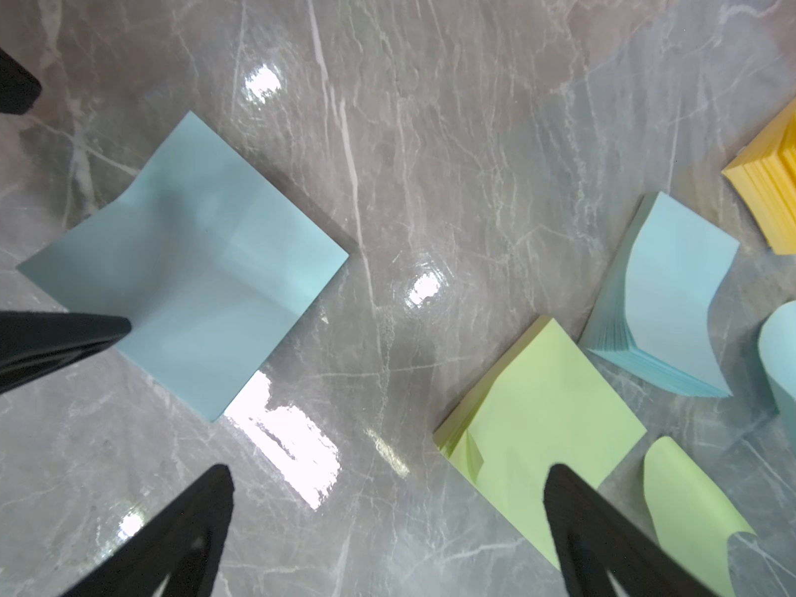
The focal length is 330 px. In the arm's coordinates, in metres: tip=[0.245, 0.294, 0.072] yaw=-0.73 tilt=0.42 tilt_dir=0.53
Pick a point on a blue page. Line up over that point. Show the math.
Blue page: pixel (202, 257)
Spot straight below the gripper: (374, 399)
Gap right in the image ≈ -0.067 m
Gap up in the image ≈ 0.060 m
Image right, in the arm's axes = (cos(yaw), sin(yaw)) = (cos(-0.73), sin(-0.73)) = (0.745, -0.667)
Image up, in the arm's axes = (-sin(yaw), cos(yaw)) = (0.667, 0.745)
Move = gap right × image right + gap up × image up = -0.067 × (0.745, -0.667) + 0.060 × (0.667, 0.745) = (-0.010, 0.089) m
New position = tip + move = (0.245, 0.294) + (-0.010, 0.089) = (0.235, 0.383) m
Distance to move = √((-0.010)² + 0.089²) = 0.090 m
Lined up before the move (within 0.02 m)? 0.090 ≥ 0.02, so no
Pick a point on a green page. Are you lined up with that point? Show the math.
Green page: pixel (550, 413)
Spot straight below the gripper: (374, 399)
Gap right in the image ≈ 0.082 m
Gap up in the image ≈ -0.006 m
Image right, in the arm's axes = (cos(yaw), sin(yaw)) = (cos(-0.73), sin(-0.73)) = (0.745, -0.667)
Image up, in the arm's axes = (-sin(yaw), cos(yaw)) = (0.667, 0.745)
Move = gap right × image right + gap up × image up = 0.082 × (0.745, -0.667) + (-0.006) × (0.667, 0.745) = (0.057, -0.059) m
New position = tip + move = (0.245, 0.294) + (0.057, -0.059) = (0.302, 0.235) m
Distance to move = √(0.057² + (-0.059)²) = 0.082 m
Lined up (within 0.02 m)? 0.082 ≥ 0.02, so no
